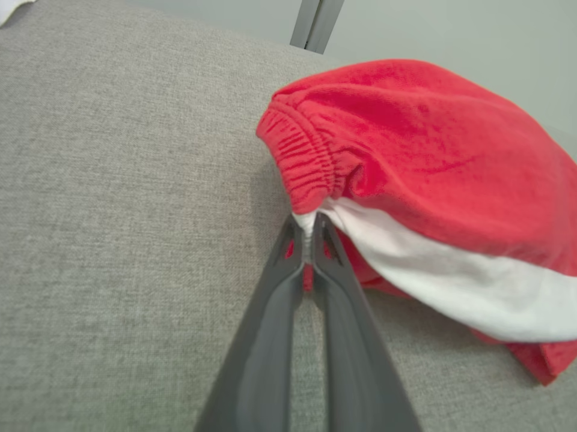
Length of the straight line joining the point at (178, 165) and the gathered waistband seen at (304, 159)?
7.5 cm
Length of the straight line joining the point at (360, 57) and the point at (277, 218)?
60.6 cm
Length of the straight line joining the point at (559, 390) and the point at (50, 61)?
32.3 cm
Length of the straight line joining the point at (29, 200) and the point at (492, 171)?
17.6 cm
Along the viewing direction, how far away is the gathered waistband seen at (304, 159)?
9.8 cm
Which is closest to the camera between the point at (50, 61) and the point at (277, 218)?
The point at (277, 218)
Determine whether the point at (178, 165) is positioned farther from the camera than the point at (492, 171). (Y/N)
Y
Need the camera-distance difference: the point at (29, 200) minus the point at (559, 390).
-2.1 cm
